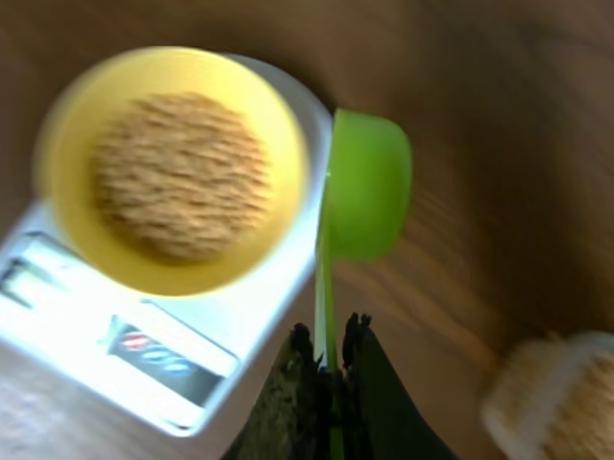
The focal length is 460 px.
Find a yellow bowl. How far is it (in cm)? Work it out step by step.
Pixel: (147, 70)
Endpoints: (83, 255), (261, 77)
Size in pixels = sqrt((261 - 83)^2 + (255 - 77)^2) = 252 px
Actual size ≈ 11.7 cm
Depth = focal length * actual size / size in pixels = 460 * 11.7 / 252 = 21.4 cm
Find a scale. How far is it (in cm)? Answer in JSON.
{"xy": [160, 354], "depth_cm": 26.9}
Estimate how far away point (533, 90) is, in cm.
35.6
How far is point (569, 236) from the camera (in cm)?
36.2
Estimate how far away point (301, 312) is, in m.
0.308
